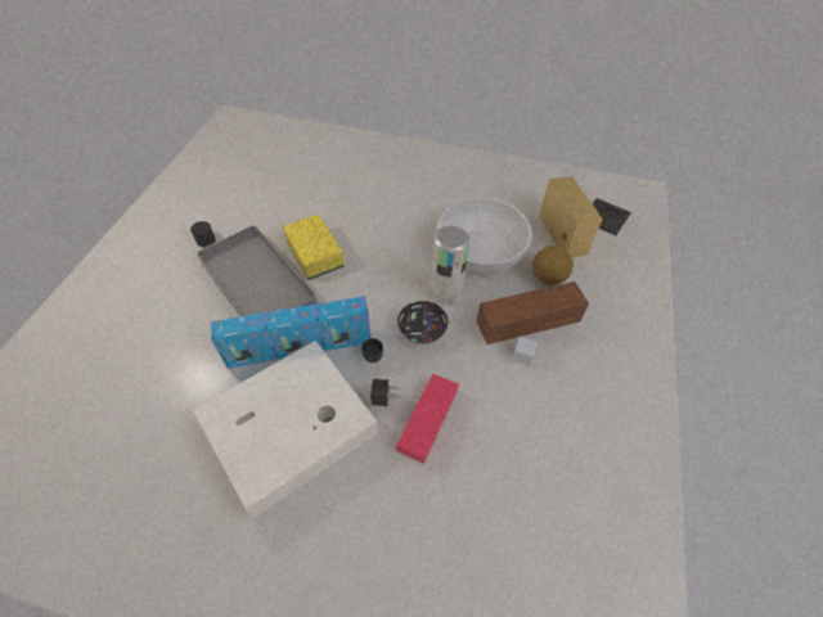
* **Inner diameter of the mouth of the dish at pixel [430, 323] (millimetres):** 78
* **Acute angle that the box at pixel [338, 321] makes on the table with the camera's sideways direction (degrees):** 13
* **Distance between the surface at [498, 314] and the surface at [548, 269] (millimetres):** 129
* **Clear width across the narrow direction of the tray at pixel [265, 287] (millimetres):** 109
